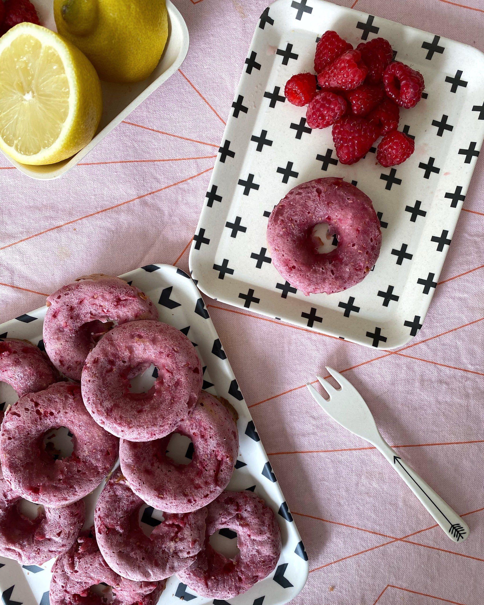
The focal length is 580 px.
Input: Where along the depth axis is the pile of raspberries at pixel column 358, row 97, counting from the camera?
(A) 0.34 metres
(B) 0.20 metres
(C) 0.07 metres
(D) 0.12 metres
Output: A
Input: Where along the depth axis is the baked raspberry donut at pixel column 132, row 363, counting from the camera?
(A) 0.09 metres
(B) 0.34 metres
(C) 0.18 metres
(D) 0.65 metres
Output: B
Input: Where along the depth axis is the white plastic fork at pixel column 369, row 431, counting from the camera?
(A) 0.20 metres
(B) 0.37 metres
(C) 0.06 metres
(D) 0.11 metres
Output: B
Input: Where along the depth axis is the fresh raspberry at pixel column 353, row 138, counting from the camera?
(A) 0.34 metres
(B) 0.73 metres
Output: A
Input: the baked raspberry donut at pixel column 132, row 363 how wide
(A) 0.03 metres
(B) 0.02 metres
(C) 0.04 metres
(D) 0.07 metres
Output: D
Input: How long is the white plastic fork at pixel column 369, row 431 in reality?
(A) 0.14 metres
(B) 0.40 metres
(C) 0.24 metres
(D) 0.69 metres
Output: A
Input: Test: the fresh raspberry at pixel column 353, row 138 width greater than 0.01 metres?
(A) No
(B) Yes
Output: B
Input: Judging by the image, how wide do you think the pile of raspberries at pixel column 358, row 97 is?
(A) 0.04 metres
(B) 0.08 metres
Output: B
